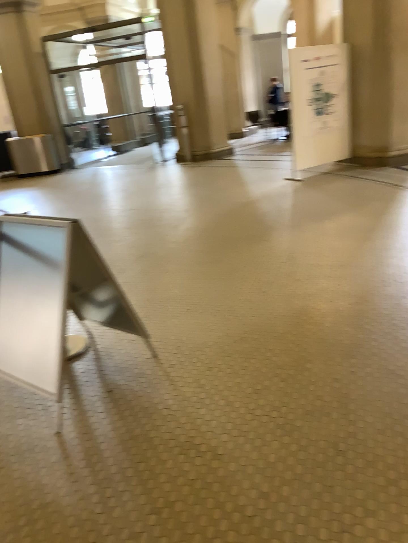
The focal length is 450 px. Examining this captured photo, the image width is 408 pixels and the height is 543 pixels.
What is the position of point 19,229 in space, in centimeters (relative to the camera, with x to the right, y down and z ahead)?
(-99, -22, 240)

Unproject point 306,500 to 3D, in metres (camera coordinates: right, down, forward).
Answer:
(0.39, 0.89, 1.72)

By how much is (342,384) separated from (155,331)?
132cm

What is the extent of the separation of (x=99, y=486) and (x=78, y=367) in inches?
38.2

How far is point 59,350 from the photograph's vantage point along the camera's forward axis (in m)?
2.25

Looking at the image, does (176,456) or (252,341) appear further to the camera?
(252,341)

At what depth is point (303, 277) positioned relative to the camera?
144 inches

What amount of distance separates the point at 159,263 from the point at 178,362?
177 cm

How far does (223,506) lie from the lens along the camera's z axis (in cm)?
173

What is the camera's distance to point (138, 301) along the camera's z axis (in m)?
3.62

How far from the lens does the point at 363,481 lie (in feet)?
5.80

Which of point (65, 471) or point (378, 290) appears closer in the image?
point (65, 471)

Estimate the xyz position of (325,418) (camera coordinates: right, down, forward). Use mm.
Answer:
(569, 700, 2123)

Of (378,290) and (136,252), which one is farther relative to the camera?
(136,252)

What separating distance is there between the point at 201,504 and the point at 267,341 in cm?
123

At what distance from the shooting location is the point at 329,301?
322cm

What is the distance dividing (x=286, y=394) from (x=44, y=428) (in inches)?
49.3

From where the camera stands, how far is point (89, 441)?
7.13 feet

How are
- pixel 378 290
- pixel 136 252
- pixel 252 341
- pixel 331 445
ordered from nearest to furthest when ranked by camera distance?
pixel 331 445 < pixel 252 341 < pixel 378 290 < pixel 136 252

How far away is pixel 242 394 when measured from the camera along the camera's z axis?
2.36 m

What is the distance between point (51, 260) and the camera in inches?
89.1

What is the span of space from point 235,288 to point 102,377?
4.52 ft

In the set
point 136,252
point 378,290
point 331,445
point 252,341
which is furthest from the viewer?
point 136,252
